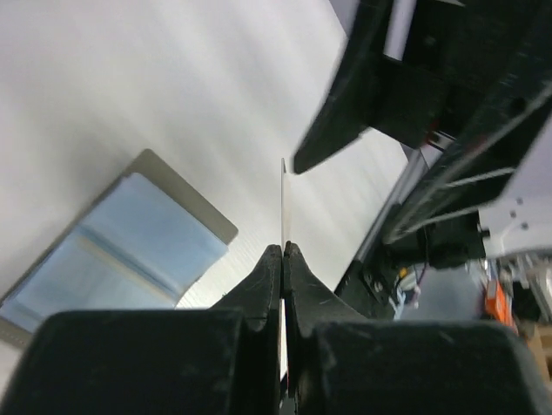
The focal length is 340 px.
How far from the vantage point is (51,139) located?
0.827 ft

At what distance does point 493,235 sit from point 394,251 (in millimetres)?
143

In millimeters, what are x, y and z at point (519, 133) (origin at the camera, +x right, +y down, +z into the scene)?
(123, -37, 169)

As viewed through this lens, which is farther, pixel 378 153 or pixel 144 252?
pixel 378 153

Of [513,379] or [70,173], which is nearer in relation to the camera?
[513,379]

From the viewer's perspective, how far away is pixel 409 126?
0.734ft

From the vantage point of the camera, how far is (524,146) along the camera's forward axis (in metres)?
0.169

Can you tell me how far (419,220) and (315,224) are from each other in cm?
27.7

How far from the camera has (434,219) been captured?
179 mm

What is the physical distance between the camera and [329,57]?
0.577 m

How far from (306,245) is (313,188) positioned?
0.266 ft

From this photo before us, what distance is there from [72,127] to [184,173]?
0.097 meters

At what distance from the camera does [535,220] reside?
396 millimetres

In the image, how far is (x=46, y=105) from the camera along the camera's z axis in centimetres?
25.5

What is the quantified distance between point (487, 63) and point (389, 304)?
41.4 cm

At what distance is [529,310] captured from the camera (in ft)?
4.314

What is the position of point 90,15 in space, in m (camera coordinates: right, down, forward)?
(-0.161, -0.167, 0.296)

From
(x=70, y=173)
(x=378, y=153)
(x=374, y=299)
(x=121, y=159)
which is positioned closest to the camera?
(x=70, y=173)

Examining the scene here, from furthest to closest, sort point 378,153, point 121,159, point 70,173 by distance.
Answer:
point 378,153
point 121,159
point 70,173

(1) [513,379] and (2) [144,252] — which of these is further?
(2) [144,252]

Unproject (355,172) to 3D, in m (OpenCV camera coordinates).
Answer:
(0.129, -0.057, 0.548)

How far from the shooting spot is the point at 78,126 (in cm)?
26.7

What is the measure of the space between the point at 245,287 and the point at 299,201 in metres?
0.344
